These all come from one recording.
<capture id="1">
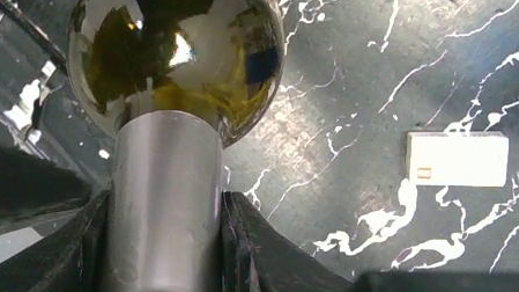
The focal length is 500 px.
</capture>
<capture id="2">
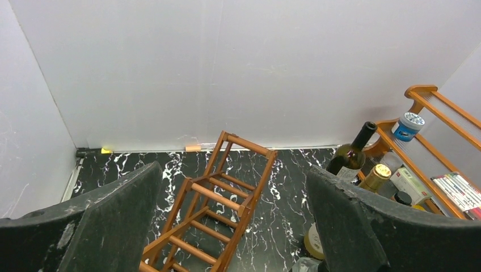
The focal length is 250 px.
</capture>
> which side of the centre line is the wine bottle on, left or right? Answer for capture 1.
Left
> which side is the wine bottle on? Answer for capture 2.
Right
